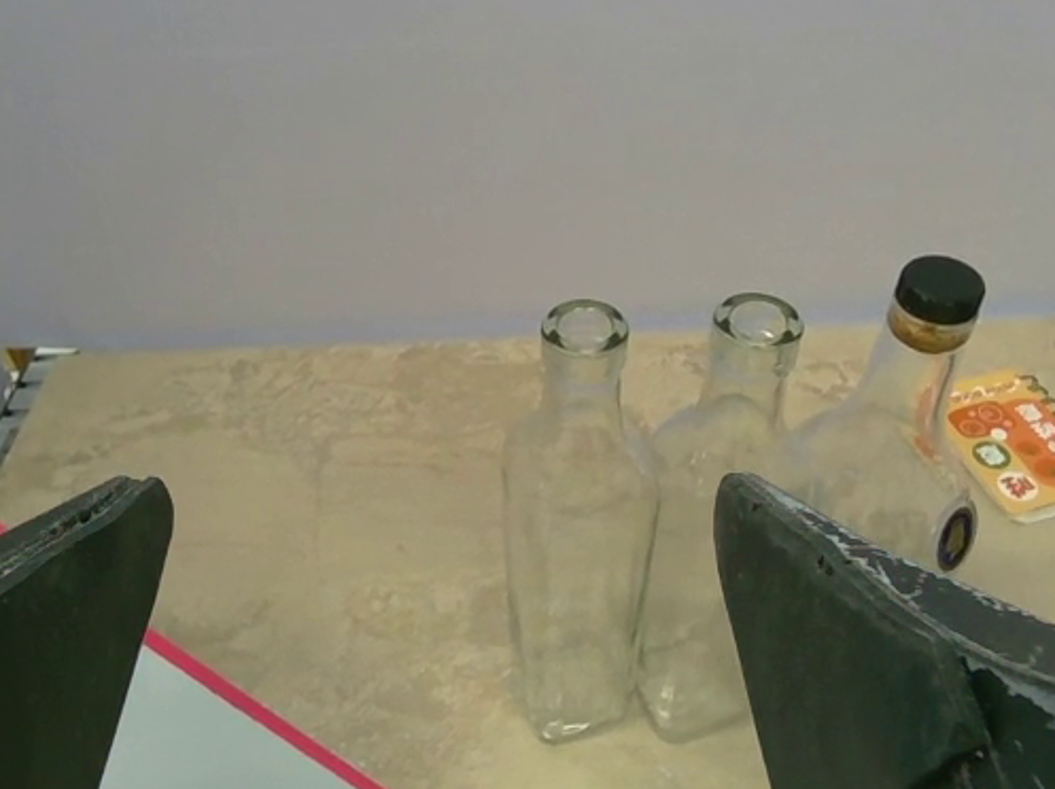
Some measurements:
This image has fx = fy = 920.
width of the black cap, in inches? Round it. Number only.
1
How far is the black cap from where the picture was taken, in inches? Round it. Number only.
13
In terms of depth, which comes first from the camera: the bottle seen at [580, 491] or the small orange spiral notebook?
bottle
